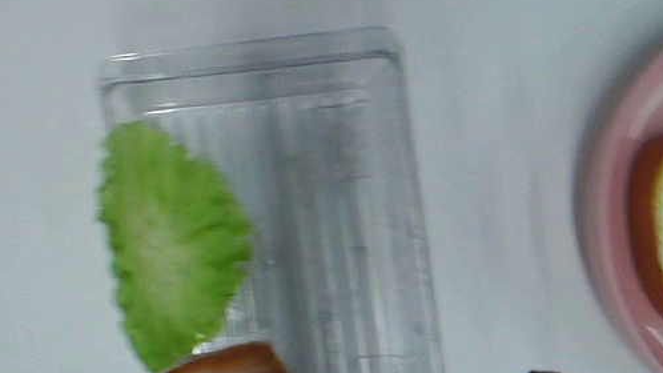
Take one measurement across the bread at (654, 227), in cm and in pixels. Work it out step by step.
Physical span: about 8.1 cm
Edges: (654, 139), (654, 305)
Apparent span = 305 - 139 = 166 px
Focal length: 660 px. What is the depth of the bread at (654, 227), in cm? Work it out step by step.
Depth = focal length * physical span / apparent span = 660 * 8.1 / 166 = 32.2 cm
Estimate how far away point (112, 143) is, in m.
0.307
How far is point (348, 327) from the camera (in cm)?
33.9
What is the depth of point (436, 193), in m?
0.337
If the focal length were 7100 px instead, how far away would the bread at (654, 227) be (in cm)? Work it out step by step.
Depth = focal length * physical span / apparent span = 7100 * 8.1 / 166 = 346.4 cm
